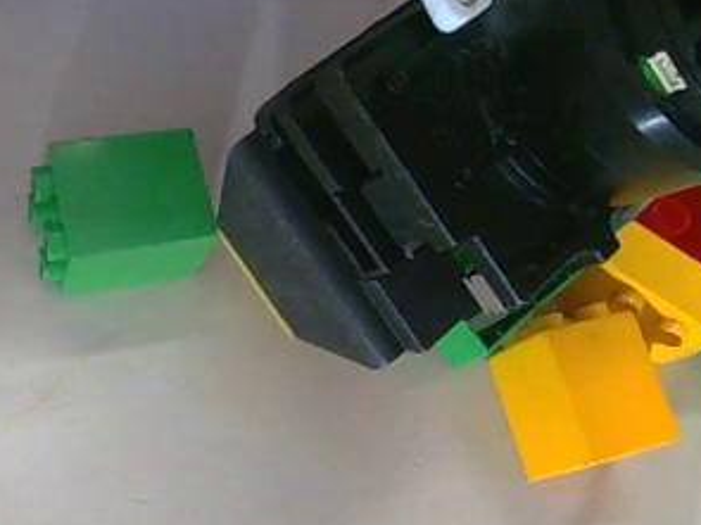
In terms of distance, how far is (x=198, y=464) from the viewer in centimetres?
24.6

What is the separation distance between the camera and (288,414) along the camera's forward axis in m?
0.260

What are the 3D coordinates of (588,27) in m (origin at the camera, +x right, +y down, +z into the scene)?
(0.039, -0.039, 0.162)

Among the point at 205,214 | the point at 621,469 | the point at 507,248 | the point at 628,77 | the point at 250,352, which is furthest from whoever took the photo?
the point at 621,469

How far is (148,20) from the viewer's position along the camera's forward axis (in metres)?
0.288

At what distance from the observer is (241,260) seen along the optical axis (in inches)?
9.18

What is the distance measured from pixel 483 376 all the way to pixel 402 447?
36 mm

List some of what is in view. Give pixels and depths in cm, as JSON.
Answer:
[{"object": "green brick", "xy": [124, 210], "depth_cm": 23.1}]

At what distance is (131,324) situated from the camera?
0.827 feet

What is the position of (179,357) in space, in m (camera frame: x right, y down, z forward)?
(-0.047, 0.026, 0.254)

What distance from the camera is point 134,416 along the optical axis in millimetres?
244

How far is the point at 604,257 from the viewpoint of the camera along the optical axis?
7.88 inches

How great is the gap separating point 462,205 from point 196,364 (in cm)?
10.3

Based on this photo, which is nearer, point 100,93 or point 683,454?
point 100,93

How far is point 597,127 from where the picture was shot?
0.172 m

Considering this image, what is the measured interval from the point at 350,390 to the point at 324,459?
2.2cm

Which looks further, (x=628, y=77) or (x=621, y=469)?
(x=621, y=469)
